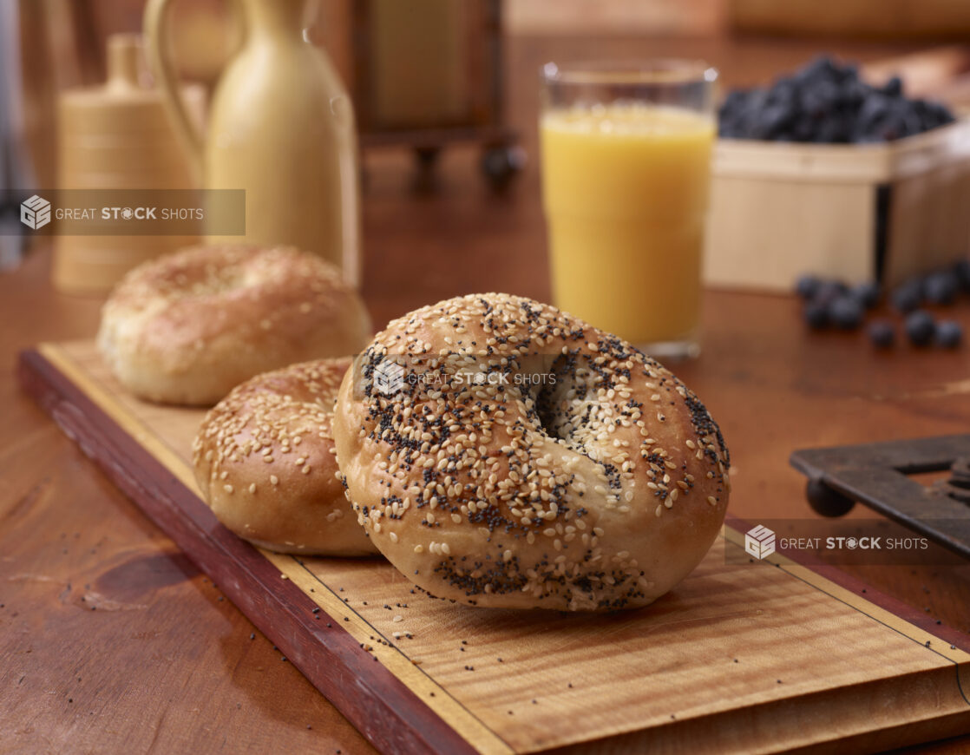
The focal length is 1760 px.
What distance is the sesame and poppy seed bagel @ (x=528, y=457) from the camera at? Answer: 49.8 cm
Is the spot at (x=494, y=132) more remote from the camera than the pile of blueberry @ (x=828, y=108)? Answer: yep
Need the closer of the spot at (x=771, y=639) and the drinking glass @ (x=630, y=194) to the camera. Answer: the spot at (x=771, y=639)
